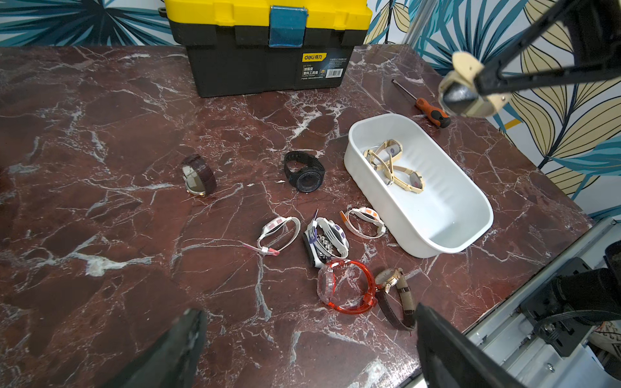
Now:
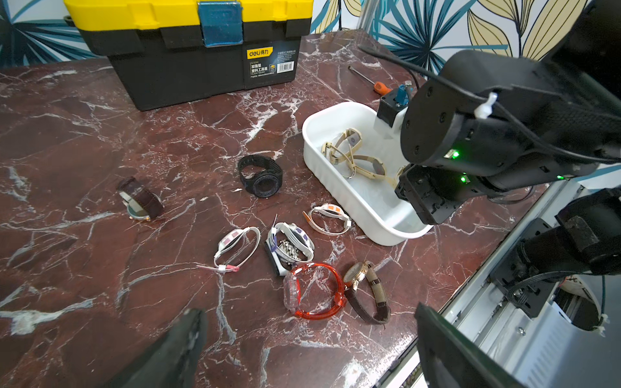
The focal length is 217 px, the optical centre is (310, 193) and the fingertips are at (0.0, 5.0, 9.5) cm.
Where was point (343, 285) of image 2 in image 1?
[374, 286]
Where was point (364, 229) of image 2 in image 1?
[397, 237]
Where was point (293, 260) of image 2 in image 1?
[329, 254]
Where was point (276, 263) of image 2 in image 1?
[313, 254]
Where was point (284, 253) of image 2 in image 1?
[321, 247]
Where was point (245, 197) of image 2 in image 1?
[287, 189]
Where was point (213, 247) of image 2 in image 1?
[256, 230]
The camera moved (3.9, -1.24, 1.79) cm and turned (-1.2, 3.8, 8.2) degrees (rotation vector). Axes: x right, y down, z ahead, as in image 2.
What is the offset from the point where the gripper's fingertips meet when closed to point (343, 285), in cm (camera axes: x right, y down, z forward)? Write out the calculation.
Same point in image 1: (374, 286)
Lens distortion: small
Without the rotation = (374, 286) rotated by (1.2, -3.8, -8.2) degrees = (370, 270)
Parallax in x = 370 - 343 = 27 px
Pixels from centre = 370 - 310 = 60 px
Depth = (focal length × move right - pixels from centre × move ahead) / parallax = (217 × 3.9 - 60 × 1.79) / 27 = (846.3 - 107.4) / 27 = 738.9 / 27 = 27.4 cm
Right of the camera ≈ 4.2 cm
Down from the camera ≈ 10.9 cm
Offset = (right, down, depth) - fingertips = (4.2, 10.9, 27.4) - (0.0, 5.0, 9.5) = (4.2, 5.9, 17.9) cm
Between the fingers? no
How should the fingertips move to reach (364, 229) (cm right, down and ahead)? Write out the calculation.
Same point in image 1: (397, 237)
Lens distortion: small
Without the rotation = (397, 237) rotated by (1.2, -3.8, -8.2) degrees = (385, 220)
Parallax in x = 385 - 364 = 21 px
Pixels from centre = 385 - 310 = 75 px
Depth = (focal length × move right - pixels from centre × move ahead) / parallax = (217 × 3.9 - 75 × 1.79) / 21 = (846.3 - 134.25) / 21 = 712.05 / 21 = 33.9 cm
Right of the camera ≈ 8.5 cm
Down from the camera ≈ 5.3 cm
Offset = (right, down, depth) - fingertips = (8.5, 5.3, 33.9) - (0.0, 5.0, 9.5) = (8.5, 0.3, 24.4) cm
Between the fingers? no
